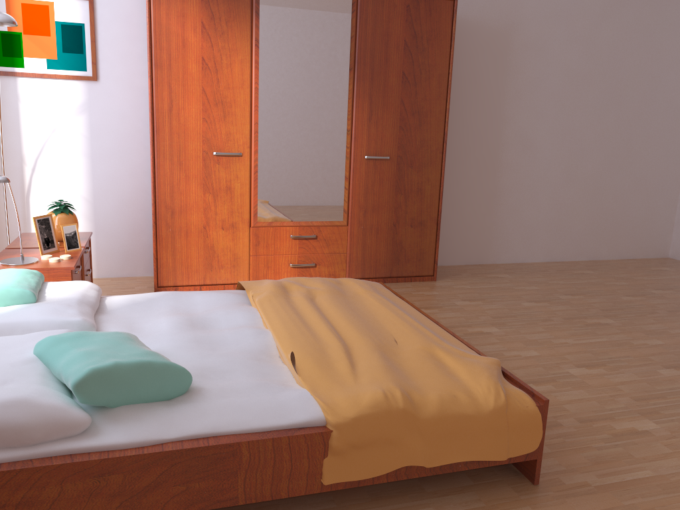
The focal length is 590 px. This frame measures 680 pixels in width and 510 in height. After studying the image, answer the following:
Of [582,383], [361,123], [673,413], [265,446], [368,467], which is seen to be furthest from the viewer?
[361,123]

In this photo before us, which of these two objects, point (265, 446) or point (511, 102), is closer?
point (265, 446)

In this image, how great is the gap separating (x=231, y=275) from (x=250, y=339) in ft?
5.89

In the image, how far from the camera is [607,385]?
2675 mm

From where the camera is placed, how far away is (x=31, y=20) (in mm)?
3669

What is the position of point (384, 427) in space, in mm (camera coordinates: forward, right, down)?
(1663, 125, 487)

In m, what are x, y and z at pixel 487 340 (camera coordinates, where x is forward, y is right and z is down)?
(3.18, 0.80, 0.47)

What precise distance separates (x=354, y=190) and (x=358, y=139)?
1.16 ft

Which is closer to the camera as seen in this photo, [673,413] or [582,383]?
[673,413]

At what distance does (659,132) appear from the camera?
5.31m

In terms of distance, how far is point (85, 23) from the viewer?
148 inches

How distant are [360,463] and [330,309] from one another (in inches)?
36.4

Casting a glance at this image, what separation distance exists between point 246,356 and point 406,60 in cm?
268

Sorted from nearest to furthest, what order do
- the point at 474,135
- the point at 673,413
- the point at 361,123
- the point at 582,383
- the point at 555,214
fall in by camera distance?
1. the point at 673,413
2. the point at 582,383
3. the point at 361,123
4. the point at 474,135
5. the point at 555,214

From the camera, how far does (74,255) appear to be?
114 inches

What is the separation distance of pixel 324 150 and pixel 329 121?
0.19 m

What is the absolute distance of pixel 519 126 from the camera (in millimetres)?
4868

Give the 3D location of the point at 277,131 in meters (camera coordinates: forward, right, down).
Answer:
(3.82, -0.40, -0.80)

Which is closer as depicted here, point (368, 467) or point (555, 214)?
point (368, 467)

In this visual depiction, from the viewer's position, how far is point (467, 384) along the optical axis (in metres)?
1.86

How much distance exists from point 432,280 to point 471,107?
144cm

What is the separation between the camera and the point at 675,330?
349cm

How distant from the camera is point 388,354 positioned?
2064 mm
